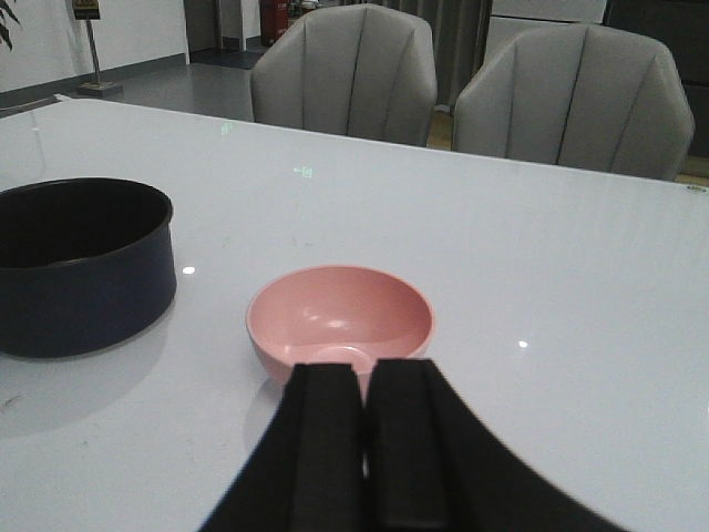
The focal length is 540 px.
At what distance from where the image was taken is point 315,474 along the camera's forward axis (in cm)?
8.4

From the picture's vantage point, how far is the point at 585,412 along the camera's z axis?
1.311 ft

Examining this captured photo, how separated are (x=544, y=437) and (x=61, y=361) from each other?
36.2 centimetres

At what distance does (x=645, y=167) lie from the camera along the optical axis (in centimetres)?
114.0

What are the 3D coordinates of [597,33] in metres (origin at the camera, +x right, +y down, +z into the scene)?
(0.544, -0.485, 1.214)

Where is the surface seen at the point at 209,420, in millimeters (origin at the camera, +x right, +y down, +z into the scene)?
(-97, 115, 378)

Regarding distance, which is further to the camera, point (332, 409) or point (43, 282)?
point (43, 282)

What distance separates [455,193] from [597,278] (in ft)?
0.797

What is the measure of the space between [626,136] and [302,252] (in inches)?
35.41

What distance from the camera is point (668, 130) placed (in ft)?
3.589

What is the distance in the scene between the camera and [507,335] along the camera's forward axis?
0.477 metres

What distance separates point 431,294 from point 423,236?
0.123m

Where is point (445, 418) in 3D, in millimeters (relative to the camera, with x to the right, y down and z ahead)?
(17, 29, 96)

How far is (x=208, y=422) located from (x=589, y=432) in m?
0.264

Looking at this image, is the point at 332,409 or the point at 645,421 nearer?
the point at 332,409

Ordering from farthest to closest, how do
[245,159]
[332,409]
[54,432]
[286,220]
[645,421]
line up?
[245,159] → [286,220] → [645,421] → [54,432] → [332,409]

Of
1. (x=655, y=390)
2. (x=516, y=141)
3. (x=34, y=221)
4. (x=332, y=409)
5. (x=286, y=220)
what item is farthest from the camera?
(x=516, y=141)

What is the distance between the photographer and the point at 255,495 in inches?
3.08

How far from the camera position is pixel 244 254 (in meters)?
0.582

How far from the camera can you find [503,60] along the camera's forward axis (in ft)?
4.014

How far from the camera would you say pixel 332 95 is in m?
1.422

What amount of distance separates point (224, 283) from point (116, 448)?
0.202 m

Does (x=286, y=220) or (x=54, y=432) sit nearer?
(x=54, y=432)
